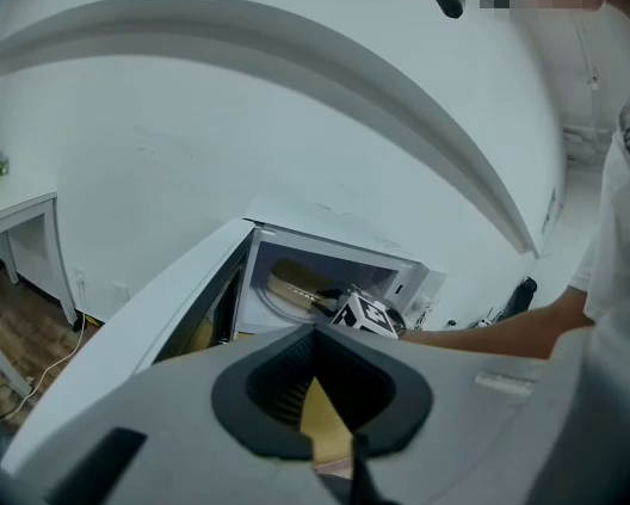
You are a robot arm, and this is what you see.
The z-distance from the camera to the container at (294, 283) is 41.7 centimetres.
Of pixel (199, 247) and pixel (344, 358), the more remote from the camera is pixel (199, 247).
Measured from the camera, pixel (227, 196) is 55.5 centimetres away.
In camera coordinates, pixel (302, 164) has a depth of 57.7 centimetres.
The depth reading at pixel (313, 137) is 54.7 centimetres.
